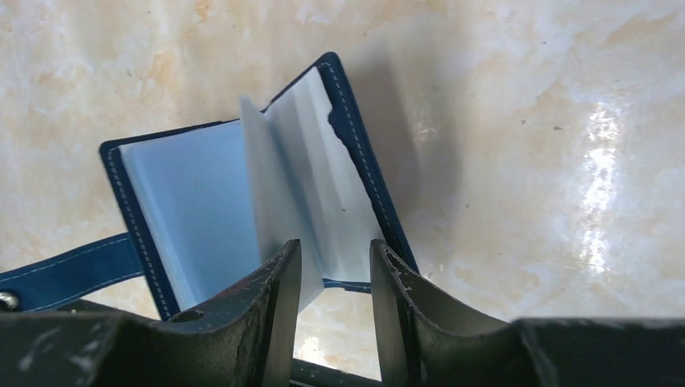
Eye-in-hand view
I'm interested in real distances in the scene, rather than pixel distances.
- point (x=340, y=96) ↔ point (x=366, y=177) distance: 33 mm
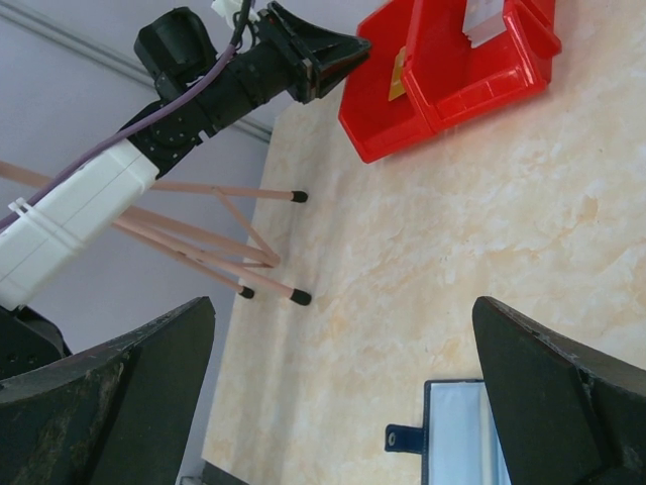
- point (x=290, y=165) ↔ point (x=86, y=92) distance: 403 mm
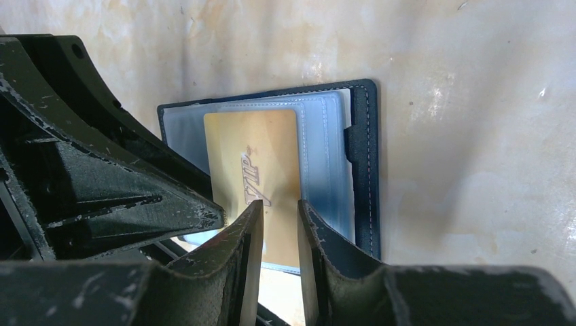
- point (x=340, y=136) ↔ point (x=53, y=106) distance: 121 mm
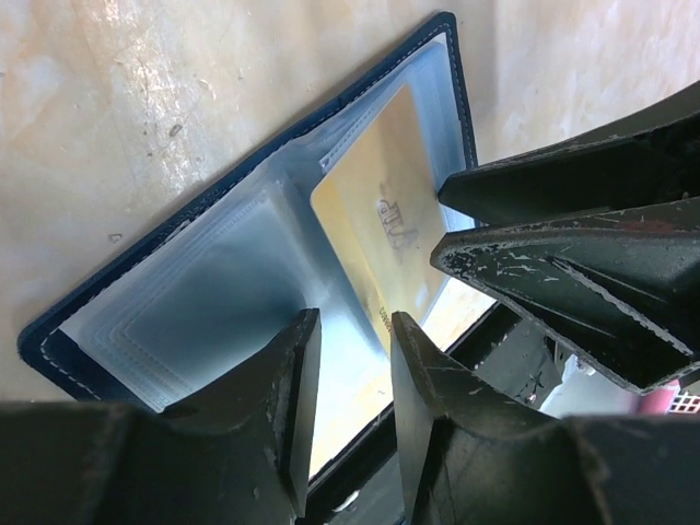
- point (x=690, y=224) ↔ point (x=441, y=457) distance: 100 mm
